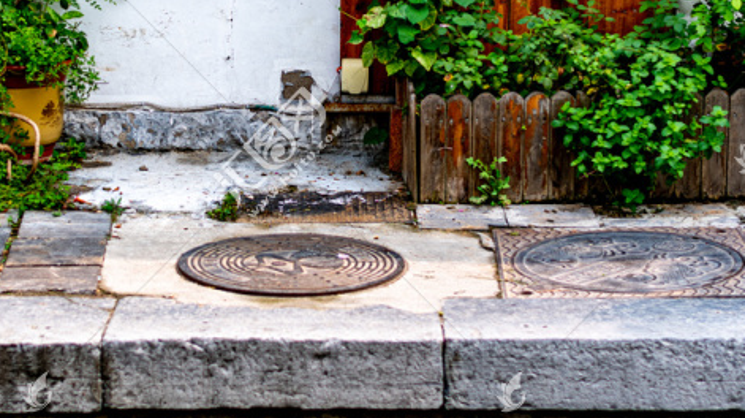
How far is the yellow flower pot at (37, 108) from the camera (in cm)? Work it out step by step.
Edge pixels: (46, 76), (46, 147)
Physical size ≈ 34.7 cm
Apparent size = 147 − 76 = 71 px
Focal length ≈ 1390 px
Depth = focal length × physical size ÷ apparent size = 1390 × 34.7 ÷ 71 = 679.3 cm
